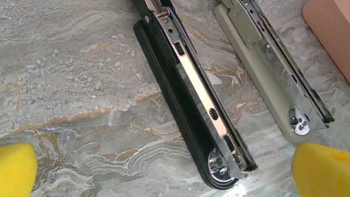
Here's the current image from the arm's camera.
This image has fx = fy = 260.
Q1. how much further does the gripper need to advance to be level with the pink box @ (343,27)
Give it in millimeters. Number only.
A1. 182

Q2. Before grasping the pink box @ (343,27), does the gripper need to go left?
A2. no

